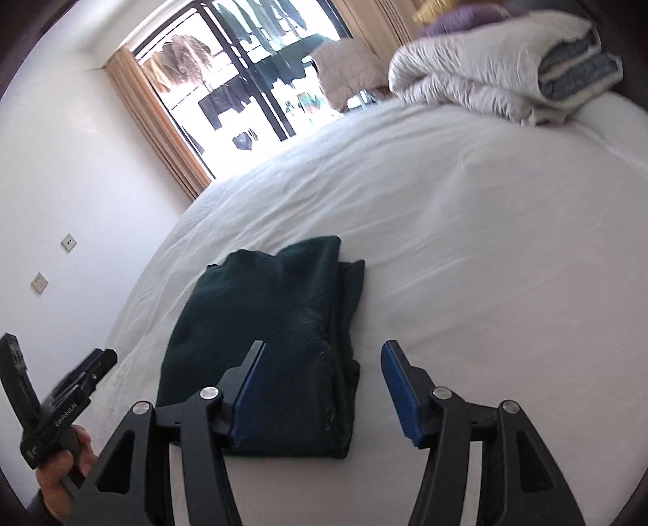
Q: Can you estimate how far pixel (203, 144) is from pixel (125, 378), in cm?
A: 337 cm
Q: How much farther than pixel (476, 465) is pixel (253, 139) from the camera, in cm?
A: 284 cm
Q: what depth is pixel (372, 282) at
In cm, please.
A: 25 cm
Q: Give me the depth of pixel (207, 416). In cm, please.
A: 6 cm
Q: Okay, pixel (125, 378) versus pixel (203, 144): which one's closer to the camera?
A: Pixel (125, 378)
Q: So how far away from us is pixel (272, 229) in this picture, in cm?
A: 44 cm
